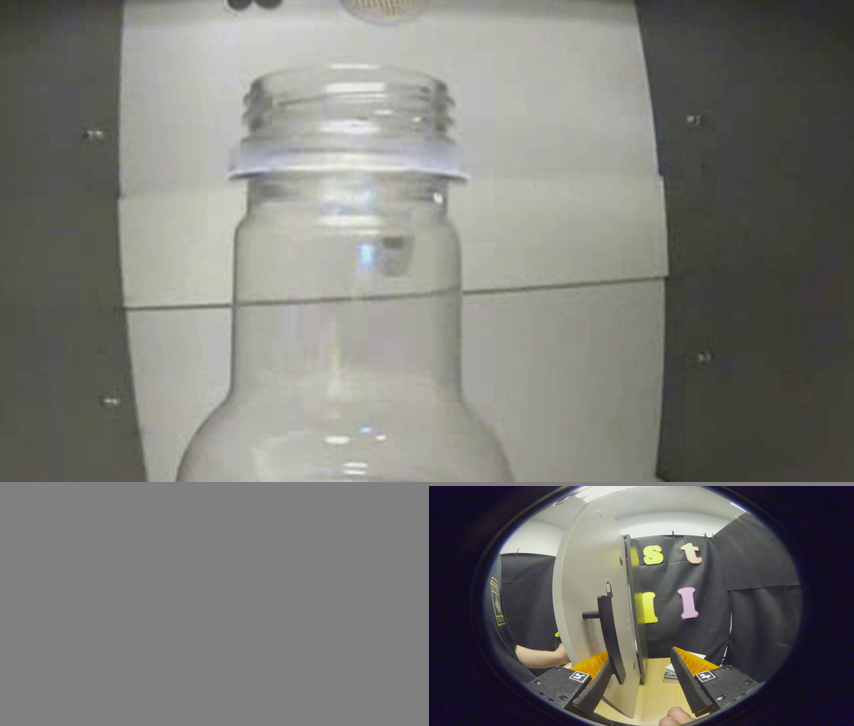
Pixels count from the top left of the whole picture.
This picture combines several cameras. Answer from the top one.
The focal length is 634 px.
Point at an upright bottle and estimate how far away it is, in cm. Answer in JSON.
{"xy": [344, 478], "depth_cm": 9.2}
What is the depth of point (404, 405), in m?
0.10
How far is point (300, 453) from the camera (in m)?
0.09
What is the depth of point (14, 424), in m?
0.21
